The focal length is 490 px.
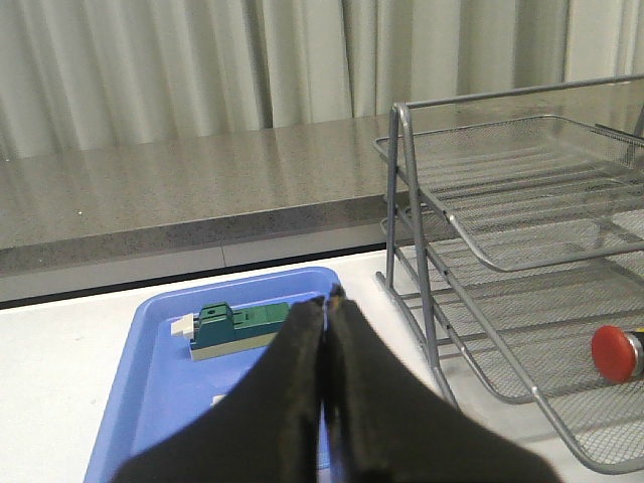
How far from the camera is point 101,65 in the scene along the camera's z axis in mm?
1192

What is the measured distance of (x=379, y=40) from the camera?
122.3cm

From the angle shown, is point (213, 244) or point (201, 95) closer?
point (213, 244)

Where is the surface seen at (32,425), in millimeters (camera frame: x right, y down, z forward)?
(-291, 207, 499)

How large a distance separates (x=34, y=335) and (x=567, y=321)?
65.0 cm

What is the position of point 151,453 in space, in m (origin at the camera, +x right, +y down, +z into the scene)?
(-0.021, 0.029, 0.061)

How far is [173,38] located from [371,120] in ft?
1.690

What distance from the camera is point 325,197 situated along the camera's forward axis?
29.81 inches

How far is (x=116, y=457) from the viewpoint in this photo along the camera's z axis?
0.426 m

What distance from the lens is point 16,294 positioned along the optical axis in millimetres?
729

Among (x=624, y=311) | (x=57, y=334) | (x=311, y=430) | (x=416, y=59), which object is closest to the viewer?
(x=311, y=430)

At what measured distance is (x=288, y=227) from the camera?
2.455 feet

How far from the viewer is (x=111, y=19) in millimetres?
1123

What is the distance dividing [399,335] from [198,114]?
2.855 ft

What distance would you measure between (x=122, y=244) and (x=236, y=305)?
20.0 centimetres

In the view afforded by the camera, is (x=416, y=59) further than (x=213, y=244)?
Yes

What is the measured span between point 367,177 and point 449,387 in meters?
0.430

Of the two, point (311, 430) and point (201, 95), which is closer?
point (311, 430)

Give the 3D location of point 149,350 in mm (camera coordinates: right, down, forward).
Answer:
(-202, 154, 580)

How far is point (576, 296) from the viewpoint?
575mm

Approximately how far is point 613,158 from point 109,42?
42.13 inches

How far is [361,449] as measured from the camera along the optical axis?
0.203ft

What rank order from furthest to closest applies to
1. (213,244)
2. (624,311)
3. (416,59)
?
(416,59) > (213,244) > (624,311)
